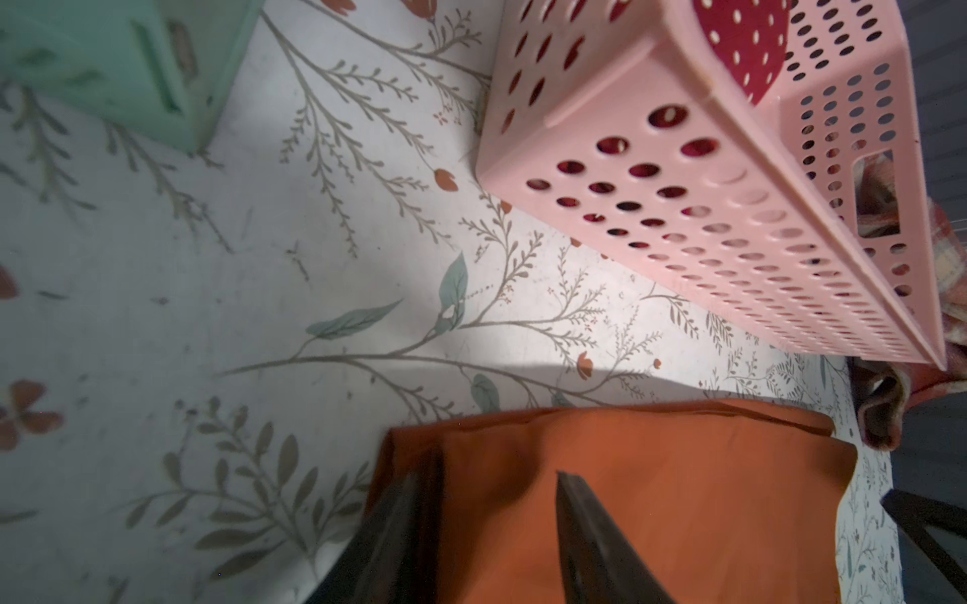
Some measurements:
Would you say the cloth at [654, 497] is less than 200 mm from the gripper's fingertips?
Yes.
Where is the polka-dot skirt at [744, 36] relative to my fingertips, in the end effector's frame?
Right: 81 mm, then up: 109 mm, then forward: 66 mm.
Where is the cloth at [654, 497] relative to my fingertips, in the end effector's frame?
Right: 86 mm, then down: 69 mm, then forward: 47 mm.
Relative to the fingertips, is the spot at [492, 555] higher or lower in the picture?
Lower.
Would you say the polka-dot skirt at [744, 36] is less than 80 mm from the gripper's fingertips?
No.
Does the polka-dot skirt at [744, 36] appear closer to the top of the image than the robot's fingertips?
Yes.
